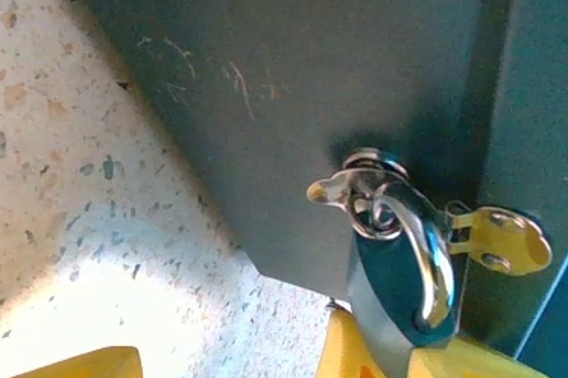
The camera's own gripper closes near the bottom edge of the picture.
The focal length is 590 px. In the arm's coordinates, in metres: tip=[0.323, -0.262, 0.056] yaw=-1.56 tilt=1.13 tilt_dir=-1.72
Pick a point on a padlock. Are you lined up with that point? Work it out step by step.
Padlock: at (400, 290)
Where the gripper would land if lowered vertically: (59, 284)
Error right in the picture ≈ 0.016 m
Error up in the picture ≈ 0.010 m
Picture right, in the arm's axes = (cos(yaw), sin(yaw)) = (cos(-1.56), sin(-1.56)) = (0.011, -1.000)
Picture up, in the arm's axes = (-sin(yaw), cos(yaw)) = (1.000, 0.011)
Move = error right * picture right + error up * picture up = 0.016 * (0.011, -1.000) + 0.010 * (1.000, 0.011) = (0.010, -0.016) m
Goal = tip + move = (0.323, -0.262) + (0.010, -0.016) = (0.333, -0.278) m
Length of the move = sqrt(0.010^2 + (-0.016)^2) = 0.019 m
Lined up (within 0.02 m)? 0.019 < 0.02, so yes
